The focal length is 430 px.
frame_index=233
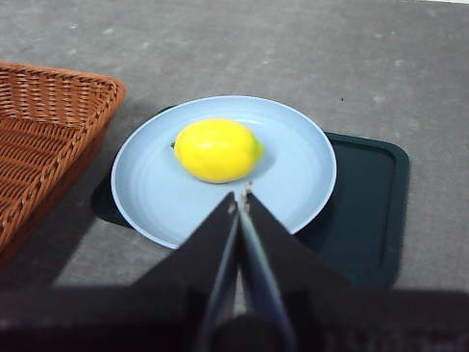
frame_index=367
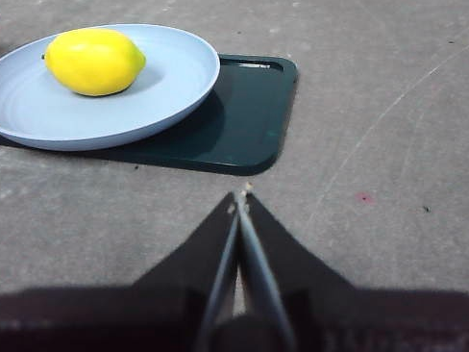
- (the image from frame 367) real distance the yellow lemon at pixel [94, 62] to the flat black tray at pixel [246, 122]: 5.1 inches.
